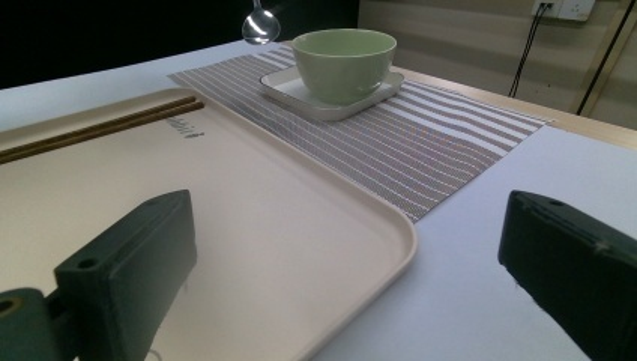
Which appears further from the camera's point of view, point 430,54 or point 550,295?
point 430,54

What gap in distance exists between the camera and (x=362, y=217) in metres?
0.23

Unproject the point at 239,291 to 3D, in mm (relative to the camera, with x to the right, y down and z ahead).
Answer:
(-45, 64, 188)

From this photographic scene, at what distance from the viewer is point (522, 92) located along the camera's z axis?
4.148ft

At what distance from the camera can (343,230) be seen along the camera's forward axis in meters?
0.22

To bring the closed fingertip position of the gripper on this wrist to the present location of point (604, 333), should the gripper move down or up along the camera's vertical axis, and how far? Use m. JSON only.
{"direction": "down", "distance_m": 0.022}

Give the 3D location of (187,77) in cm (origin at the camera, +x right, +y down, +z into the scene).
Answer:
(-19.5, -15.3, 48.5)

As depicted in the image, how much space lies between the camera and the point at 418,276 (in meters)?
0.20

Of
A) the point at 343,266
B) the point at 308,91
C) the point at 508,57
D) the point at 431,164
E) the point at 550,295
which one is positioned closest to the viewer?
the point at 550,295

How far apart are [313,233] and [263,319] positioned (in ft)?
0.22

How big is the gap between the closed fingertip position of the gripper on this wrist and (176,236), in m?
0.06

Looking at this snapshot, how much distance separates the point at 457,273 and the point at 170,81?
1.495 feet

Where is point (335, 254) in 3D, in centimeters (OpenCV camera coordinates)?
(1.1, 4.7, 20.7)

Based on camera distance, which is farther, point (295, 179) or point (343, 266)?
point (295, 179)

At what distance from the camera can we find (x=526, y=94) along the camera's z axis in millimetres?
1259

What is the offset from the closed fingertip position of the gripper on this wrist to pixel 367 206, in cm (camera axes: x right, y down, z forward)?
(2.7, 1.3, 12.5)

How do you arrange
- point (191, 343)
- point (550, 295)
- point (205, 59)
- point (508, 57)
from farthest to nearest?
1. point (508, 57)
2. point (205, 59)
3. point (191, 343)
4. point (550, 295)

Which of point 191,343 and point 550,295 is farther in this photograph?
point 191,343

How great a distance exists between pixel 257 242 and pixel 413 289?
10.2cm

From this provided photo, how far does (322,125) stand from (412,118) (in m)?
0.10

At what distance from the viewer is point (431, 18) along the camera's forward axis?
1335mm

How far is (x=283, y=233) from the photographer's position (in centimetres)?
22.3

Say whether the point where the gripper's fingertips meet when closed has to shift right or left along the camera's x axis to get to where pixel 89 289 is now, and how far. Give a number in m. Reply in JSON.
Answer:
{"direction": "left", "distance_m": 0.047}

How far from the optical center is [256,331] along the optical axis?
168mm

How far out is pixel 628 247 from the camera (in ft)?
0.20

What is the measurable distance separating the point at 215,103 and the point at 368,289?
0.29 meters

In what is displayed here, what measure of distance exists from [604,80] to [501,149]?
1.20m
